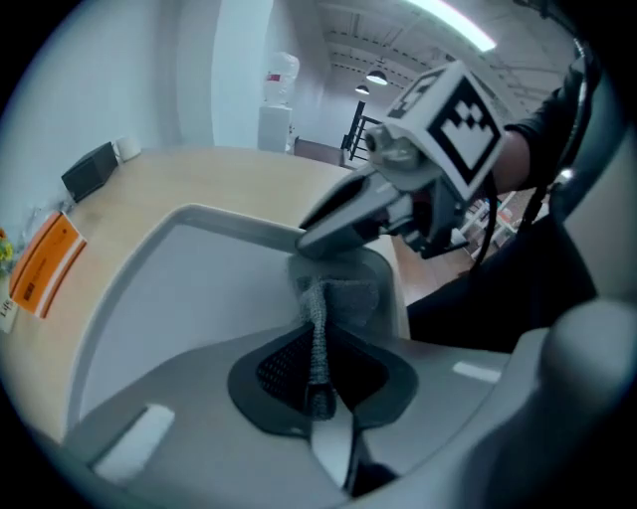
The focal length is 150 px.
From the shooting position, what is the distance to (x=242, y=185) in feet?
0.781

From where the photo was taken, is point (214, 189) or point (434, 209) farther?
point (214, 189)

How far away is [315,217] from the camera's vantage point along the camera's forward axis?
0.165 meters

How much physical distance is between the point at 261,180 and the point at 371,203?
23.8cm

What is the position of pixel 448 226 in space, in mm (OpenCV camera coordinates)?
(93, -18, 87)

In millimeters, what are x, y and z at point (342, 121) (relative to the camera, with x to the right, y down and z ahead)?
(593, -3181, 2950)

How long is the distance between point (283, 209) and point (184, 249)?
0.142 metres

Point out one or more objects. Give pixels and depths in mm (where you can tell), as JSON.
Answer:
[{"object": "tray floor", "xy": [178, 298]}, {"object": "grey cloth", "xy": [333, 298], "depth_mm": 114}]

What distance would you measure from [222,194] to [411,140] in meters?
0.261

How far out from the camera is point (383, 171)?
0.103 metres

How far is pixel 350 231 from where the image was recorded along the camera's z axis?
0.364ft

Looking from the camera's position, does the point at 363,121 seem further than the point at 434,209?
Yes

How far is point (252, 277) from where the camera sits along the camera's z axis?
12.8 cm

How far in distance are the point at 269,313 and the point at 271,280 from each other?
0.098 ft

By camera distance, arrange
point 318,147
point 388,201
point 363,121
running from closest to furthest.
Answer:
point 388,201, point 363,121, point 318,147

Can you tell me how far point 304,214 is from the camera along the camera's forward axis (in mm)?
222

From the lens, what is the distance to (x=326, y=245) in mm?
128

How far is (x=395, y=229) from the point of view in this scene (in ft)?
0.377
